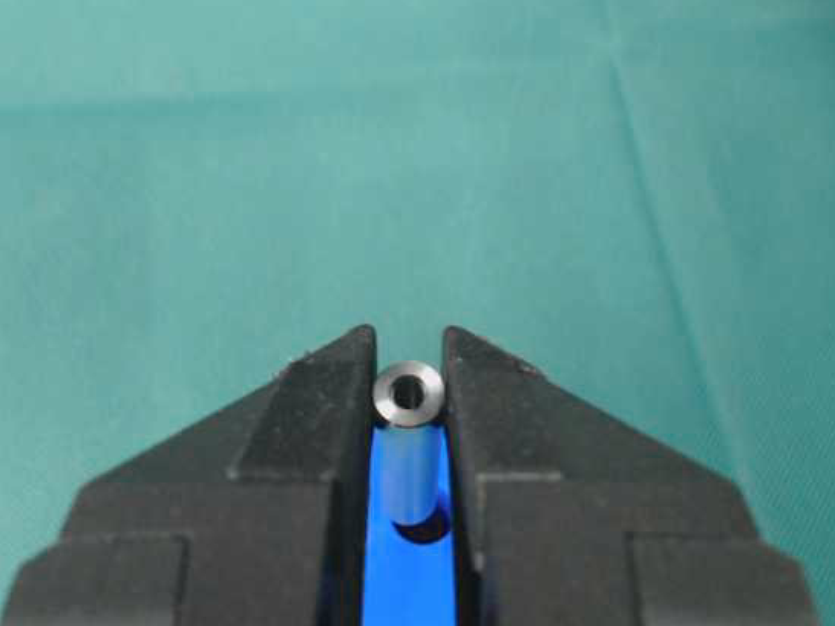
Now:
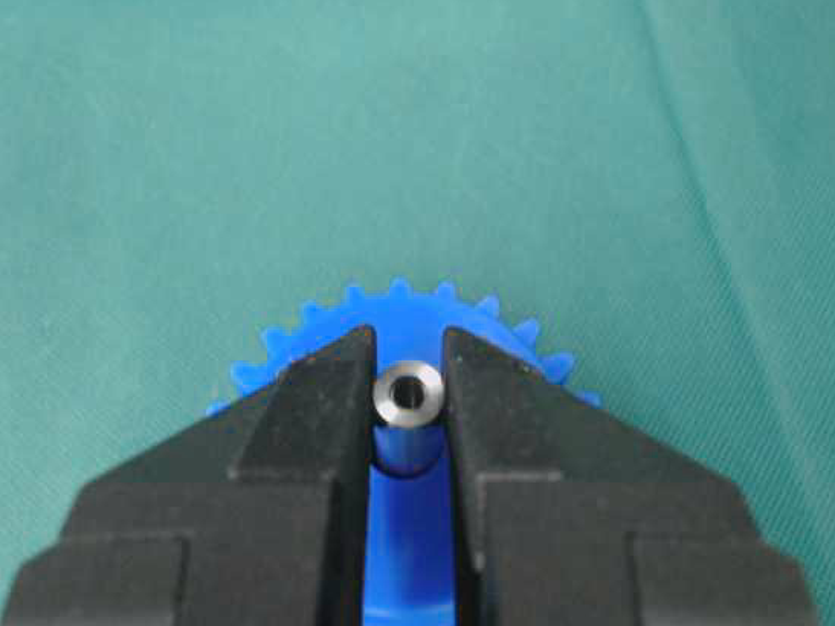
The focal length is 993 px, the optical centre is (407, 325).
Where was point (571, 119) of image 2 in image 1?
[566, 228]
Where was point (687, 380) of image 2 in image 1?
hidden
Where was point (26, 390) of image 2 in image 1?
[97, 457]
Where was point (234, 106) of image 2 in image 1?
[276, 211]
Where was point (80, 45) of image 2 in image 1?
[143, 155]
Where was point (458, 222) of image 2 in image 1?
[468, 316]
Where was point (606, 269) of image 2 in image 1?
[595, 360]
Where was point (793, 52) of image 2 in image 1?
[758, 171]
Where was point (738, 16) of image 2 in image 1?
[711, 138]
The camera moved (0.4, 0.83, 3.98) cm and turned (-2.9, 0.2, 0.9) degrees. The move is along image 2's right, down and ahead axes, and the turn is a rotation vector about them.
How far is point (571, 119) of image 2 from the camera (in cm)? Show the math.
Match in image 1: (566, 228)
Lens distortion: small
With the camera's turn undone = (566, 228) rotated by (2.9, -0.2, -0.9) degrees = (561, 175)
Shift in y = 175 − 119 = 56 px
Pixels from centre = 175 − 325 = -150 px
Depth = (focal length × move down − pixels from centre × move ahead) / shift = (993 × 0.83 − (-150) × 3.98) / 56 = (824.19 − (-597)) / 56 = 1421.19 / 56 = 25.4 cm
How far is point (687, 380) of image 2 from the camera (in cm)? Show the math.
Match in image 1: hidden, so can't triangulate
Estimated depth ≈ 22.6 cm
